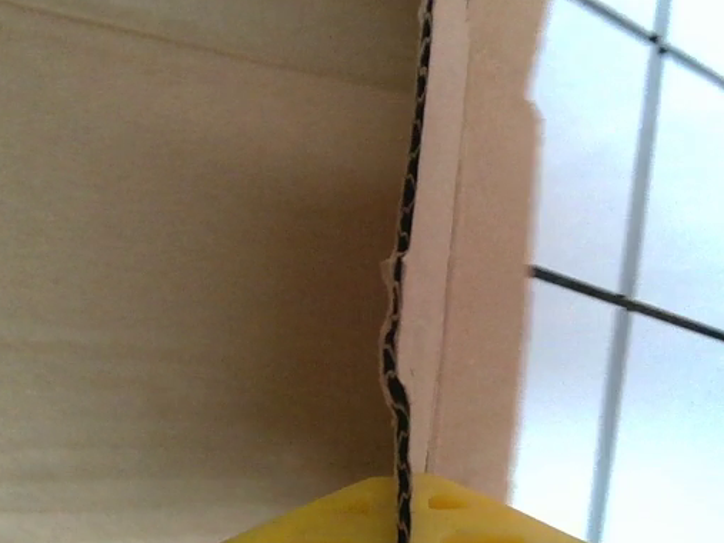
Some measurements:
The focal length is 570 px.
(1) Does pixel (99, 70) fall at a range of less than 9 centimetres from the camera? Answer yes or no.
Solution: No
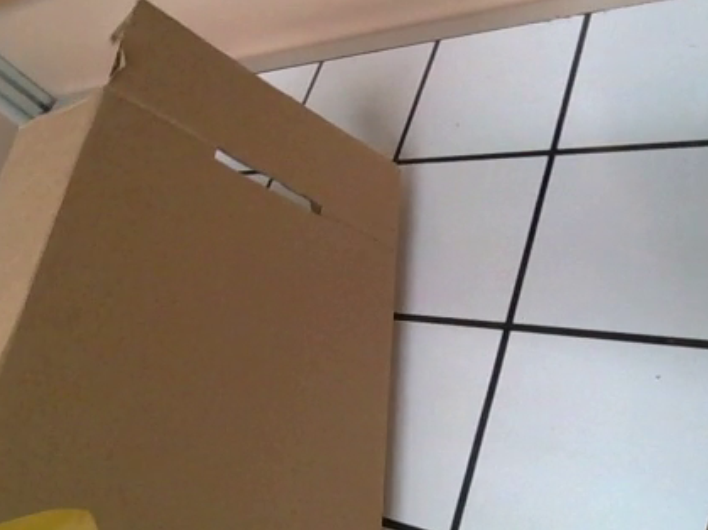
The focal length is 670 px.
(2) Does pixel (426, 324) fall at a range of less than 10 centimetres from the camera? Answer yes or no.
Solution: No
